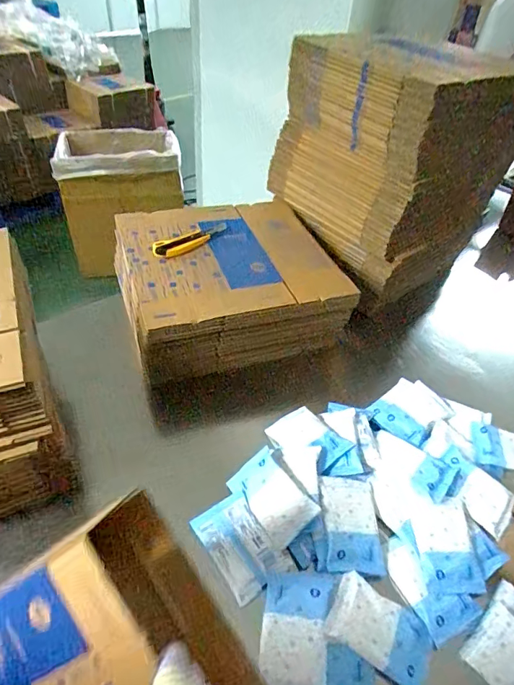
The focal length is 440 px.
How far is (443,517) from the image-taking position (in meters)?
0.68

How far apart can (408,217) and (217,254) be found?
414mm

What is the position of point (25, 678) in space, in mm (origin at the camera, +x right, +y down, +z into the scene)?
(-190, 277, 363)

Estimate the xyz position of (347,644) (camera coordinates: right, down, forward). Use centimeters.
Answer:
(11.2, 37.4, 54.7)

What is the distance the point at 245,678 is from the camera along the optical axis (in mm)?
416

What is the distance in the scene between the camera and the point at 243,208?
1.09 m

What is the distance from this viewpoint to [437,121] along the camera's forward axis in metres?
0.80

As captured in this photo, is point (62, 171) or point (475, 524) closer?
point (475, 524)

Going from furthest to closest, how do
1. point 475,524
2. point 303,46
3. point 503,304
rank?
point 503,304 > point 303,46 > point 475,524

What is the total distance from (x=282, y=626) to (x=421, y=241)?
79.6 cm

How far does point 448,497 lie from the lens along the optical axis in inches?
27.39

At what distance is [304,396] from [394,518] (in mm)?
381

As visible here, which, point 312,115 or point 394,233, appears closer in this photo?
point 394,233

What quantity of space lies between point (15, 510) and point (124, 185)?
6.760 ft

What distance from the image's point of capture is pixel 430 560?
637 mm

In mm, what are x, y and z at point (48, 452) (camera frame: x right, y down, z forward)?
(-288, 151, 608)

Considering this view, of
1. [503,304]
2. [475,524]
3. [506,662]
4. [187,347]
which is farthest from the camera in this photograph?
[503,304]

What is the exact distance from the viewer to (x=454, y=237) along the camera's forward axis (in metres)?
1.02

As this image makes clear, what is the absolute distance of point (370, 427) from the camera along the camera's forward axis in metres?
0.79

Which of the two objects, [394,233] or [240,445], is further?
[240,445]

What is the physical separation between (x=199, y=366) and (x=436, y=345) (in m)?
0.62

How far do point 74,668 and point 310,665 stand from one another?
0.29 metres

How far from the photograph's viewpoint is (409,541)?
65.7cm
